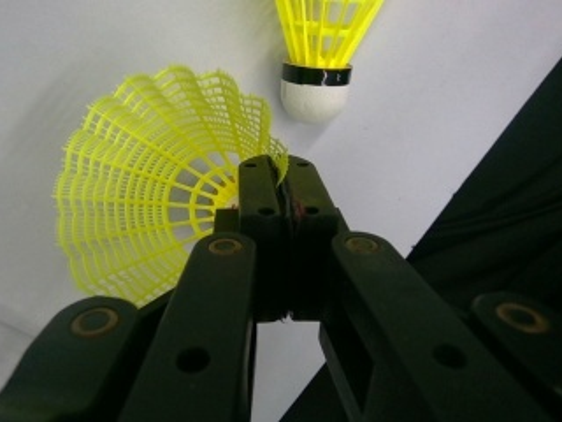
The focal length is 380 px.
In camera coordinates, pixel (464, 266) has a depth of 12.7in.
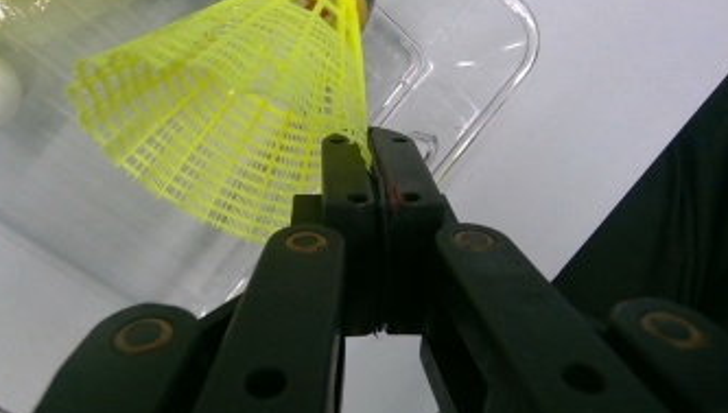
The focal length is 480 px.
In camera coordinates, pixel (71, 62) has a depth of 6.3in.
